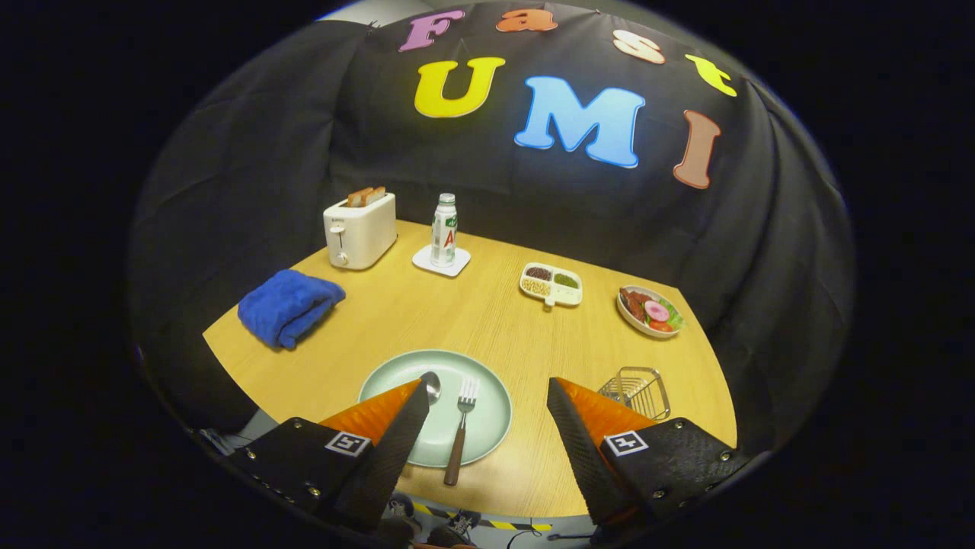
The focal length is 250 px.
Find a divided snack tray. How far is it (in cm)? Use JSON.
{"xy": [539, 284], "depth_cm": 49.4}
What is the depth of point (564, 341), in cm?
38.5
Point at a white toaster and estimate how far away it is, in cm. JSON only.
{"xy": [346, 233], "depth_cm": 40.4}
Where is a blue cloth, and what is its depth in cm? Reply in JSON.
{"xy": [299, 298], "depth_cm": 25.4}
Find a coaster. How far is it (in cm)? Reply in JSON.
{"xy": [461, 256], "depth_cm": 54.9}
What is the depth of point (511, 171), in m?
0.564
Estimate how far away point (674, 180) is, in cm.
46.7
